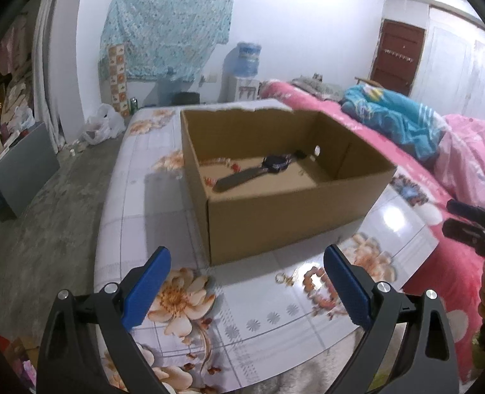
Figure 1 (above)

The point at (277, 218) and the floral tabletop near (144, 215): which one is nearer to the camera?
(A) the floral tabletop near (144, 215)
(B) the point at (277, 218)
(B) the point at (277, 218)
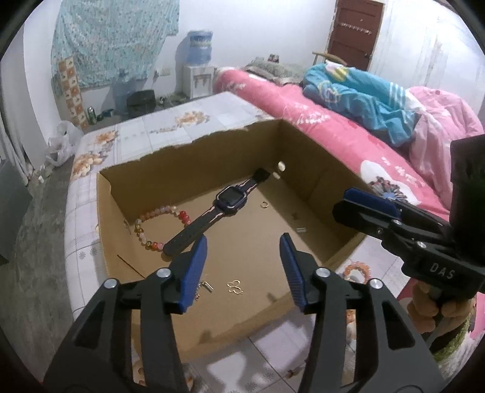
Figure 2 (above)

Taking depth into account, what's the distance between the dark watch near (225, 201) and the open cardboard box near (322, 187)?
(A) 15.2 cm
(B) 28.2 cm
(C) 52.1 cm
(A) 15.2 cm
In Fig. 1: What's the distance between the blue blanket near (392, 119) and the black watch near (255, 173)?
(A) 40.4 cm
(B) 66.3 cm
(B) 66.3 cm
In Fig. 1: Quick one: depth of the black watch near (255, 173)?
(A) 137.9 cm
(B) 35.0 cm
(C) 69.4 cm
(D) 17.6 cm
(B) 35.0 cm
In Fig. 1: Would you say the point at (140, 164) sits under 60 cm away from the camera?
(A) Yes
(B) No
(A) Yes
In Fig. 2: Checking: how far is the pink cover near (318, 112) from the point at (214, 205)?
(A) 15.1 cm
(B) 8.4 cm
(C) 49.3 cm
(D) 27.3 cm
(C) 49.3 cm
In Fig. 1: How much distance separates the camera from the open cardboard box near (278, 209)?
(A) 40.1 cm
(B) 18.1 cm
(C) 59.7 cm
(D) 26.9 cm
(B) 18.1 cm
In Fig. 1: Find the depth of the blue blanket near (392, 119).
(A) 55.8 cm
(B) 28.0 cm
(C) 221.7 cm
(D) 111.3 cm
(A) 55.8 cm
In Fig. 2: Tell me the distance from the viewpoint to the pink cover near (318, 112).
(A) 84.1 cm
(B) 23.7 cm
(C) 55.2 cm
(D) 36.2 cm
(C) 55.2 cm
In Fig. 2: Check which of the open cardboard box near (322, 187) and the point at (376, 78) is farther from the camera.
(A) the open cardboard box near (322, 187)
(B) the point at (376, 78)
(B) the point at (376, 78)
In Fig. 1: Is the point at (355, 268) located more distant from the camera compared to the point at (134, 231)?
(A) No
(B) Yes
(A) No
